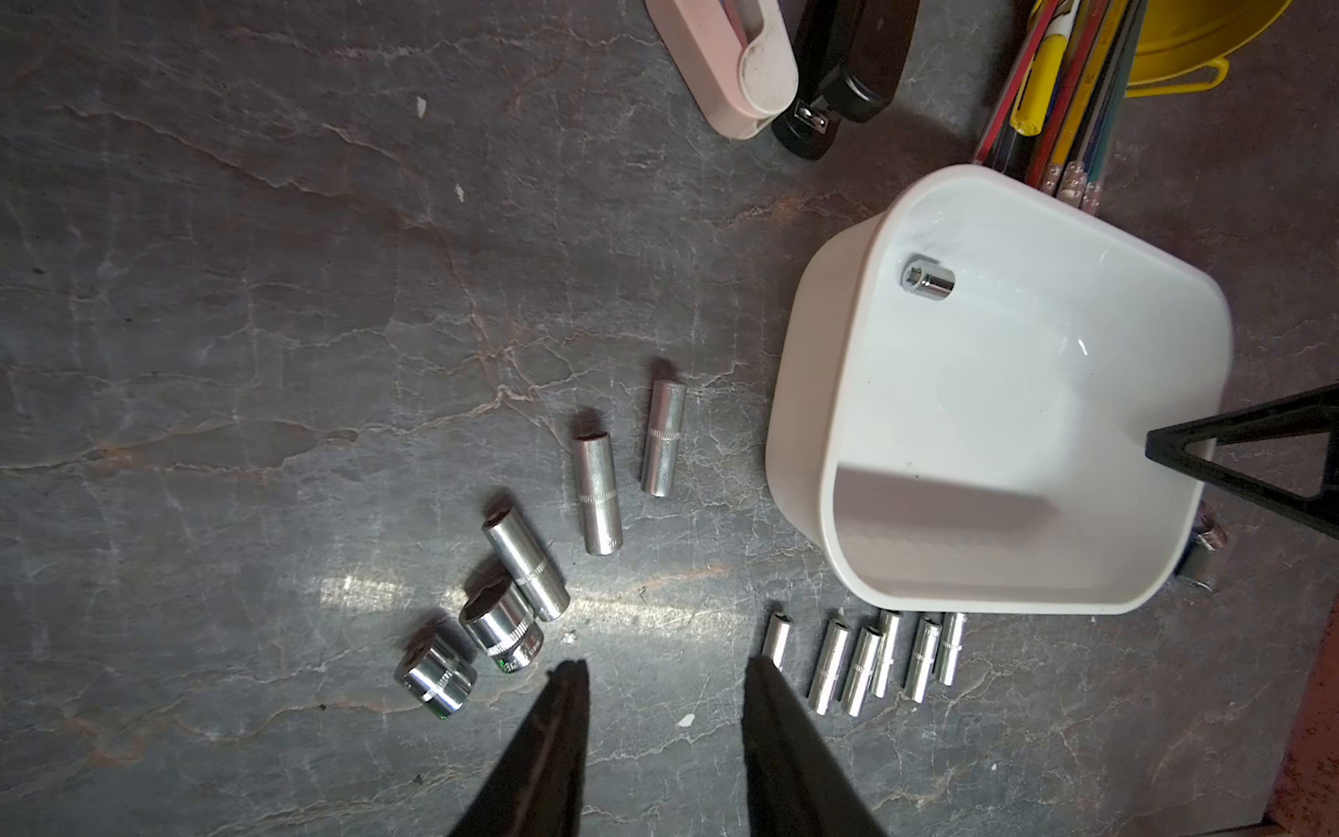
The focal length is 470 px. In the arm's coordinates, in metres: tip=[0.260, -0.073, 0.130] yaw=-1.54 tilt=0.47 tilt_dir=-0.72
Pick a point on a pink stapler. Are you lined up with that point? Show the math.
Pink stapler: at (727, 39)
Spot straight below the gripper: (576, 506)
Error right in the image ≈ 0.058 m
Error up in the image ≈ 0.173 m
Image right, in the arm's axes = (cos(yaw), sin(yaw)) = (cos(-1.54), sin(-1.54)) = (0.031, -1.000)
Image up, in the arm's axes = (-sin(yaw), cos(yaw)) = (1.000, 0.031)
Move = error right * image right + error up * image up = 0.058 * (0.031, -1.000) + 0.173 * (1.000, 0.031) = (0.175, -0.053) m
New position = tip + move = (0.260, -0.073) + (0.175, -0.053) = (0.435, -0.126) m
Distance to move = sqrt(0.175^2 + (-0.053)^2) = 0.183 m
Lined up (within 0.02 m)? 0.183 >= 0.02, so no
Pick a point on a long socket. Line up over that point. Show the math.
Long socket: at (593, 451)
Spot straight below the gripper: (576, 506)
Error right in the image ≈ 0.006 m
Error up in the image ≈ 0.024 m
Image right, in the arm's axes = (cos(yaw), sin(yaw)) = (cos(-1.54), sin(-1.54)) = (0.031, -1.000)
Image up, in the arm's axes = (-sin(yaw), cos(yaw)) = (1.000, 0.031)
Move = error right * image right + error up * image up = 0.006 * (0.031, -1.000) + 0.024 * (1.000, 0.031) = (0.024, -0.005) m
New position = tip + move = (0.260, -0.073) + (0.024, -0.005) = (0.284, -0.078) m
Distance to move = sqrt(0.024^2 + (-0.005)^2) = 0.025 m
Lined up to begin with (within 0.02 m)? 0.025 >= 0.02, so no
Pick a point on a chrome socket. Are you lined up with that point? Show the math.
Chrome socket: at (523, 556)
Spot straight below the gripper: (576, 506)
Error right in the image ≈ -0.023 m
Error up in the image ≈ -0.016 m
Image right, in the arm's axes = (cos(yaw), sin(yaw)) = (cos(-1.54), sin(-1.54)) = (0.031, -1.000)
Image up, in the arm's axes = (-sin(yaw), cos(yaw)) = (1.000, 0.031)
Move = error right * image right + error up * image up = -0.023 * (0.031, -1.000) + (-0.016) * (1.000, 0.031) = (-0.017, 0.023) m
New position = tip + move = (0.260, -0.073) + (-0.017, 0.023) = (0.243, -0.050) m
Distance to move = sqrt((-0.017)^2 + 0.023^2) = 0.029 m
Lined up (within 0.02 m)? 0.029 >= 0.02, so no
